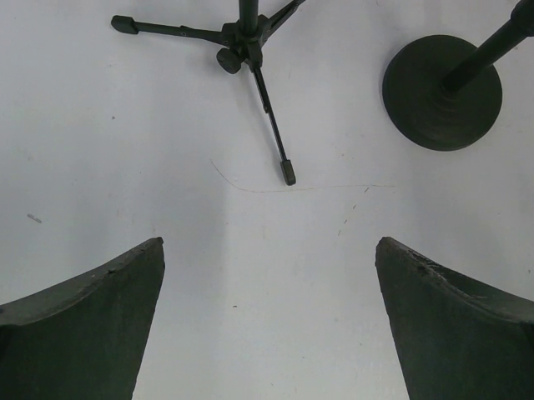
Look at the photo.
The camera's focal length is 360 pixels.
The lateral shift required before the jaws line up with the shock-mount stand at pixel column 441, row 87 is 6.0 in to the right.
Straight-line range from the fingertips to the tripod at pixel column 243, row 37: 8.0 in.
